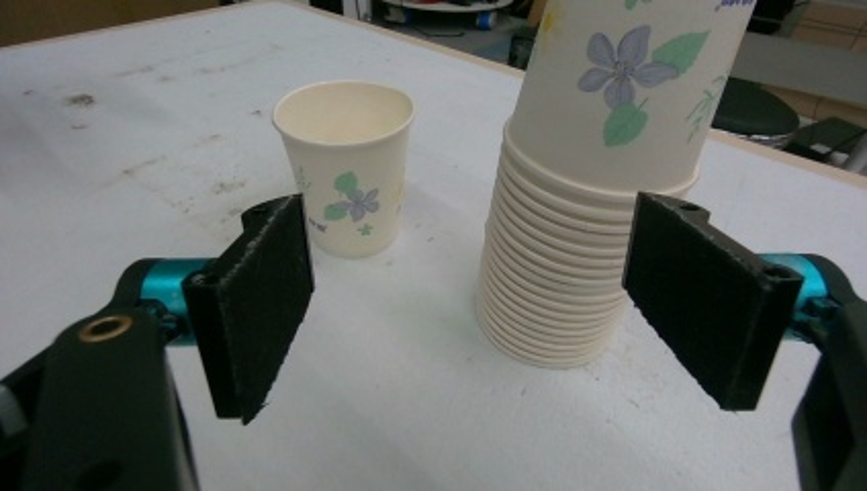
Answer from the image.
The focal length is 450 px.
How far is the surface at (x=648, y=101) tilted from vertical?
5°
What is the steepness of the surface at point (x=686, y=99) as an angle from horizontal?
85°
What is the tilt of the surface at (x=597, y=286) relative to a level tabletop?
89°
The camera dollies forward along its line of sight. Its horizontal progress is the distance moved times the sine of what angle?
48°
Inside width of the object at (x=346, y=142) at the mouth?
0.066 metres
